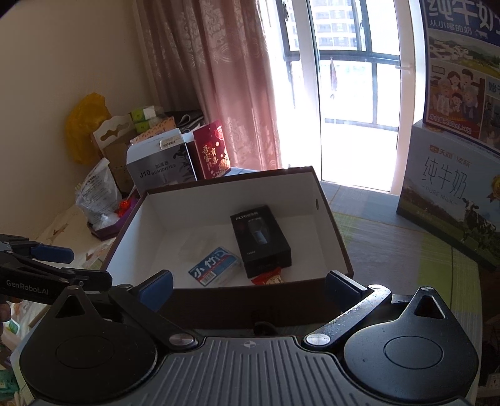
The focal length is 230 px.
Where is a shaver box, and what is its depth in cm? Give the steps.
Location: (264, 248)
Edges: (238, 247), (282, 233)
Apparent span = sqrt((282 - 238)**2 + (247 - 233)**2) = 46 px
True span ~ 7.8 cm
Distance = focal length * true span / apparent span = 230 * 7.8 / 46 = 39.0 cm
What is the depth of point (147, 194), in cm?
45.5
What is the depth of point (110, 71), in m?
1.335
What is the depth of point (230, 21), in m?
1.058
